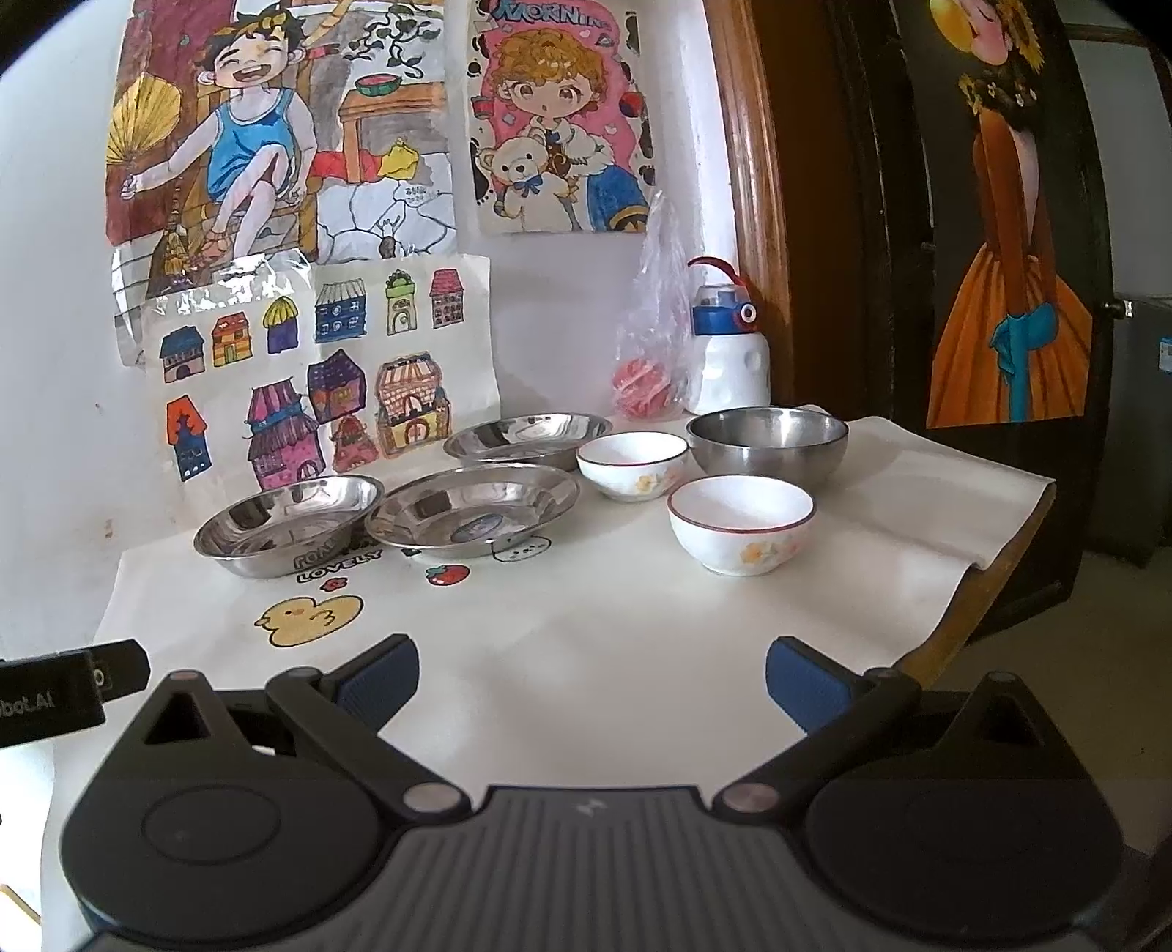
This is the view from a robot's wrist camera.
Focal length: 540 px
Width of the white bowl seen at <754, 543> greater than 40 millimetres? Return a boolean.

True

Give me the range from the camera to the white bowl seen at <754, 543>.

279 millimetres

What distance separates the plastic bag seen at <649, 381> from the white bowl seen at <754, 543>?

393 millimetres

